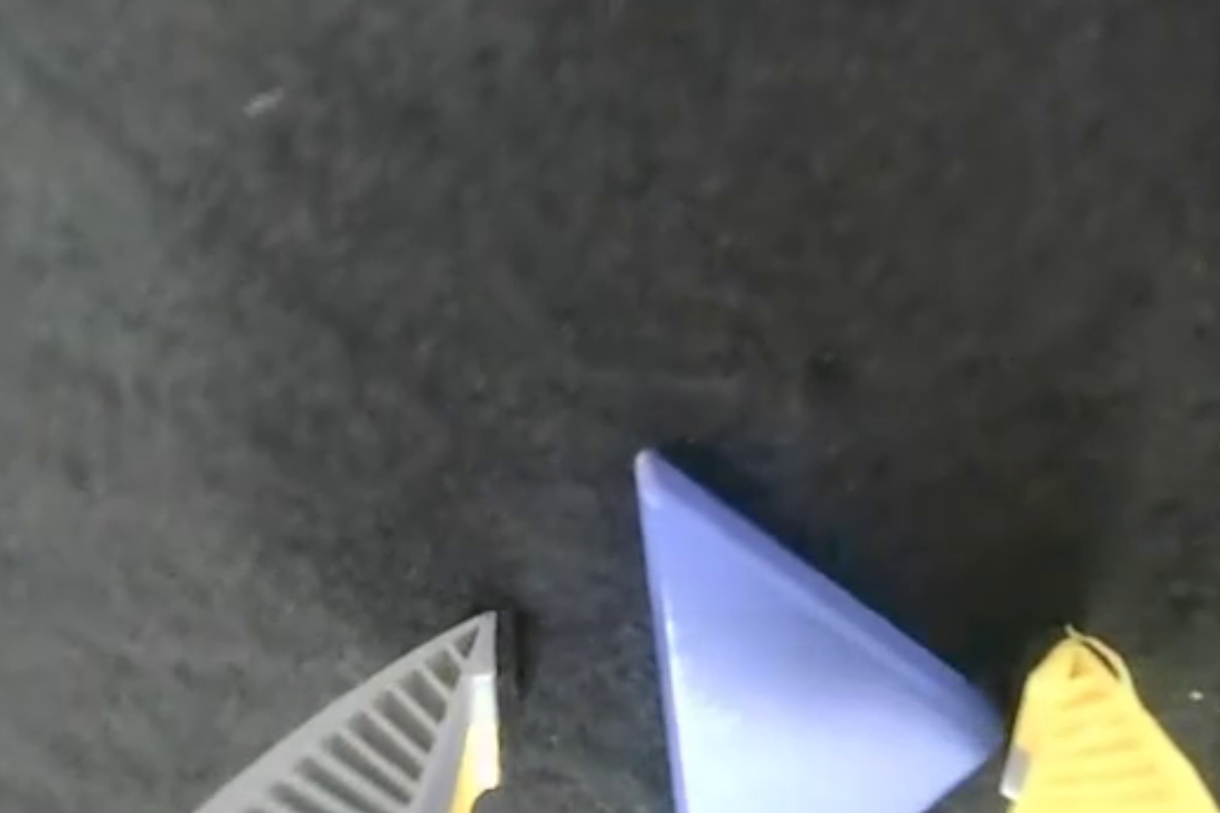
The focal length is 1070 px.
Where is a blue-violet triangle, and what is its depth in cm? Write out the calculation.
Pixel: (790, 722)
Edge pixels: (665, 722), (976, 686)
Apparent span = sqrt((976 - 665)^2 + (722 - 686)^2) = 313 px
True span: about 3.3 cm
Depth = focal length * true span / apparent span = 1070 * 3.3 / 313 = 11.3 cm
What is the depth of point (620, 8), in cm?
8.9
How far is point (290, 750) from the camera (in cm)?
10.0
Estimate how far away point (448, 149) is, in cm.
9.4
